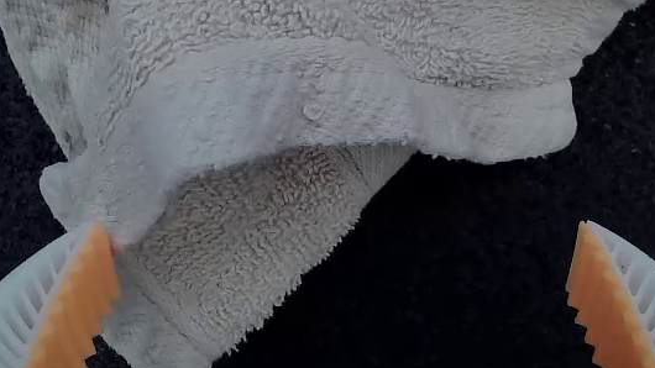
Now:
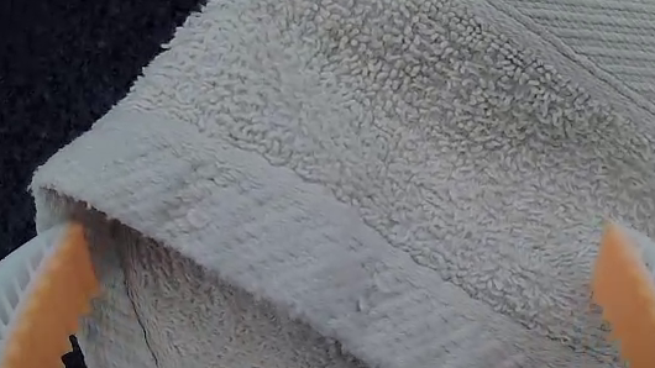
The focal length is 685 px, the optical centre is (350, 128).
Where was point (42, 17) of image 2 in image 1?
out of view
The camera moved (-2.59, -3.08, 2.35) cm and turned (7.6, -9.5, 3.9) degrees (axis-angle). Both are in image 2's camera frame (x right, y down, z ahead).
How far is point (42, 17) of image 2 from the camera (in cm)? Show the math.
In image 1: out of view, so can't triangulate
Depth ≈ 17.1 cm
